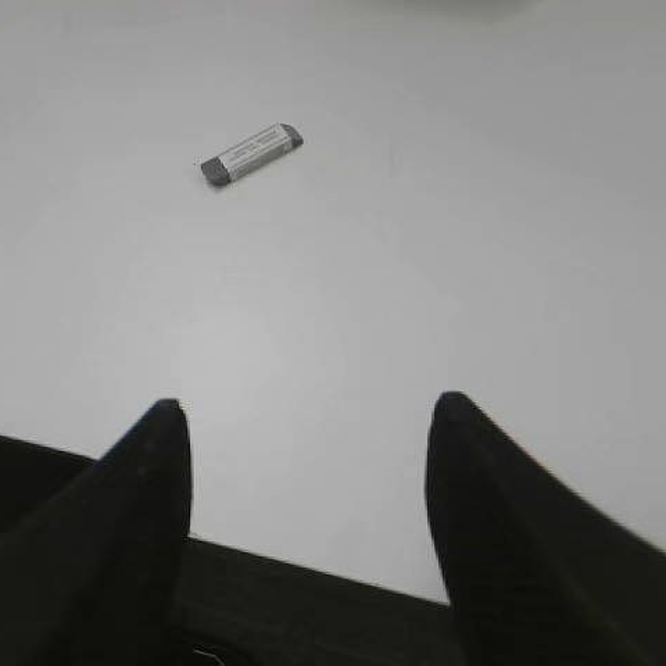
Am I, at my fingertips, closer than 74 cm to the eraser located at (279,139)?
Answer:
yes
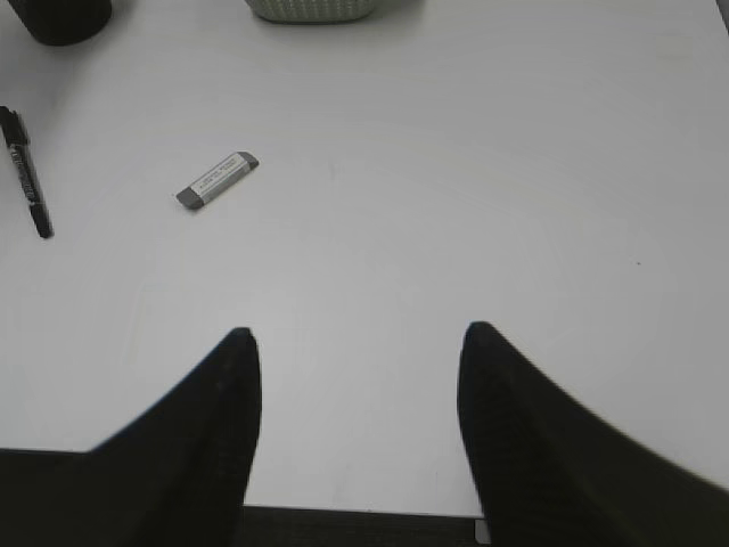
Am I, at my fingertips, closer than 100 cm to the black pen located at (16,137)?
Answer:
yes
